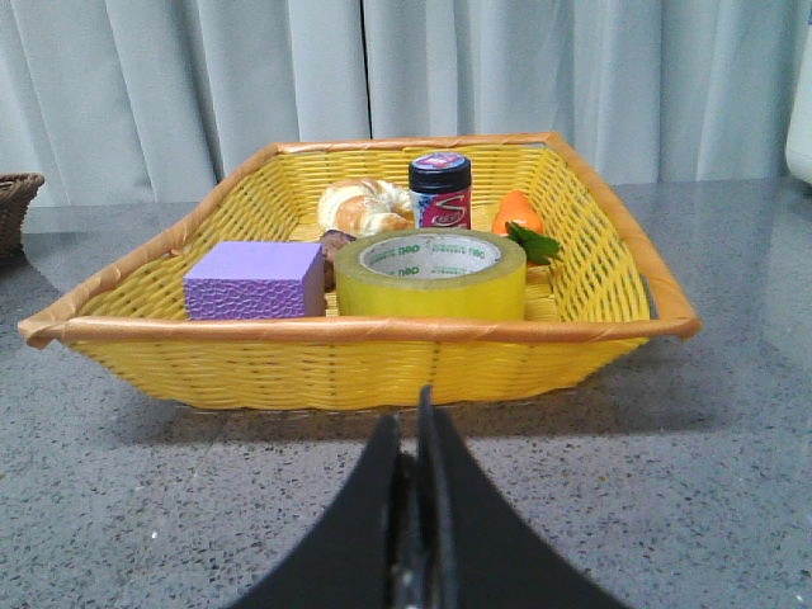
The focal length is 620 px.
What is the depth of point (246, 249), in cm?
34.9
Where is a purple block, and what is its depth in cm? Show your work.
Pixel: (255, 282)
Edge pixels: (184, 281), (321, 281)
Size in pixels = 321 − 184 = 137 px
Actual size ≈ 7.1 cm
Depth = focal length × actual size ÷ size in pixels = 620 × 7.1 ÷ 137 = 32.1 cm
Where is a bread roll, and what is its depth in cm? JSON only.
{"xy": [364, 206], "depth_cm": 50.5}
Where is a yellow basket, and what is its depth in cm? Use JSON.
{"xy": [368, 345], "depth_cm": 27.3}
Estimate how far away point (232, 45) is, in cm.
72.3
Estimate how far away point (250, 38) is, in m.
0.724
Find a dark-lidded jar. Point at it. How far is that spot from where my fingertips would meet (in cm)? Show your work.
Where the fingertips would meet: pixel (418, 461), depth ≈ 11.7 cm
Dark-lidded jar: pixel (438, 193), depth ≈ 45.9 cm
Forward = object depth − fingertip depth = 45.9 − 11.7 = 34.2 cm
Right of the fingertips ≈ 2.4 cm
Down from the fingertips ≈ -10.3 cm
Straight-line distance = √(forward² + right² + down²) = √(34.2² + 2.4² + (-10.3)²) = 35.8 cm
